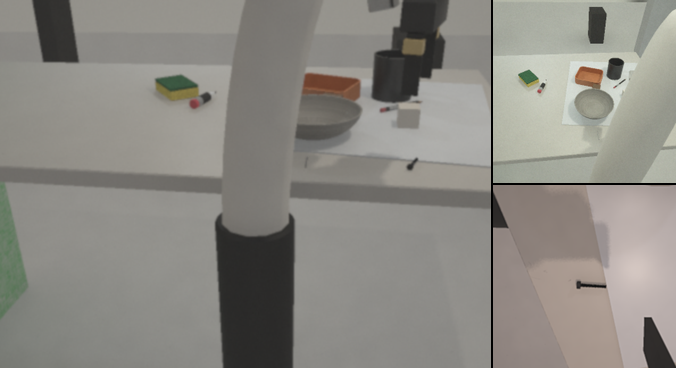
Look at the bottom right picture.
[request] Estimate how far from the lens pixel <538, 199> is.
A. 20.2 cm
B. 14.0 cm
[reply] A
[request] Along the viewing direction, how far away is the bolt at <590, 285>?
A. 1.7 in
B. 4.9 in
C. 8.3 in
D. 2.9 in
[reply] C
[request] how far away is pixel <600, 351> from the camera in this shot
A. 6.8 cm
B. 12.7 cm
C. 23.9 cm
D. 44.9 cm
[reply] C
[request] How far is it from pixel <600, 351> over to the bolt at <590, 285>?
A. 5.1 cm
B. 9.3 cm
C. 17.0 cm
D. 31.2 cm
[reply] B
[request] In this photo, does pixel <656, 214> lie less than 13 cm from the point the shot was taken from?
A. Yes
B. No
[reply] B
